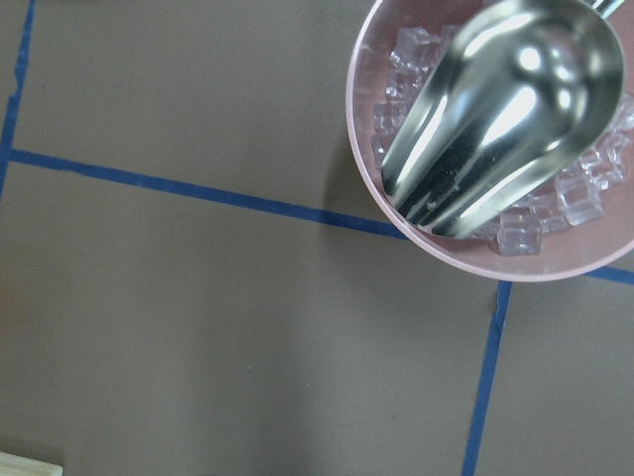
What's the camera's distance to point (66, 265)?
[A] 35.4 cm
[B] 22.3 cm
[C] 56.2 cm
A
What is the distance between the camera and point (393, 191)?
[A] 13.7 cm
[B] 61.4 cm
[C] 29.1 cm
C
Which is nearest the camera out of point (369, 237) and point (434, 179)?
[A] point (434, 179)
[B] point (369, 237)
A
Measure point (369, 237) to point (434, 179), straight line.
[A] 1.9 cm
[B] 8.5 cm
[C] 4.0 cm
B
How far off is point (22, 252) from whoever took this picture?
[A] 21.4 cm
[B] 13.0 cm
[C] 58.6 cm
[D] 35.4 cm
D
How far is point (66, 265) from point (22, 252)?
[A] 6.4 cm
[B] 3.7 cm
B
